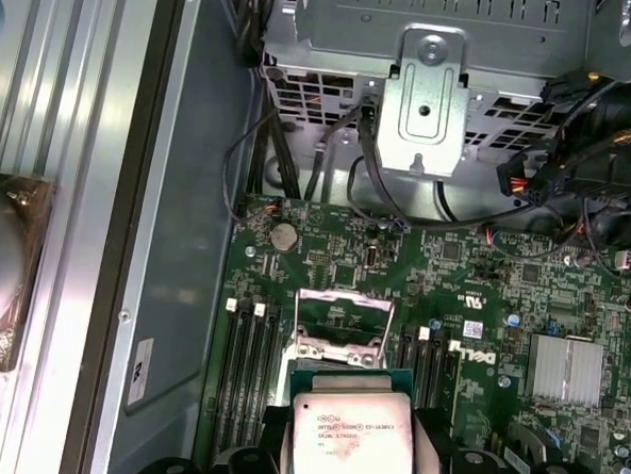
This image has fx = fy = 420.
### Give me the range from the camera to the cpu at x=352, y=431. I need it in m.
0.145 m

### What's the z-distance of pixel x=378, y=349 from the camera? I need it in m.
0.297 m

### Looking at this photo, what's the depth of the drive cage at x=431, y=75? I need it in m.
0.240 m

### At what distance from the camera does pixel x=379, y=256 appear? I need it in m.
0.311 m

### Determine whether pixel x=266, y=43 is located at a distance greater than 0.5 m from the camera.
no

### Which is closer to the camera if you compare pixel x=341, y=394 and pixel x=213, y=79?
pixel x=341, y=394

### Compared with pixel x=404, y=92, is pixel x=79, y=118 closer to the camera?
no

### Compute the norm of the vector from the drive cage at x=431, y=75 to the cpu at x=352, y=431. I need it in m.
0.193 m

